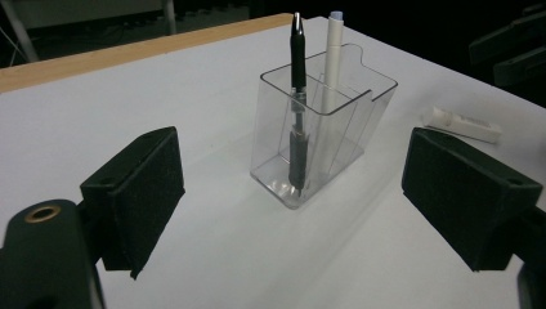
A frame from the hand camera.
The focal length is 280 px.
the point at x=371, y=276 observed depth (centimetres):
21.0
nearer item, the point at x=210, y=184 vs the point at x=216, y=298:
point at x=216, y=298
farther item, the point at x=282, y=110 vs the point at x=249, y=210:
point at x=249, y=210
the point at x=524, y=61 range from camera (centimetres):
24.9
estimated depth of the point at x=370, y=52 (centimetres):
53.4
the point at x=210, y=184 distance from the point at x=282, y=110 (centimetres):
10.4
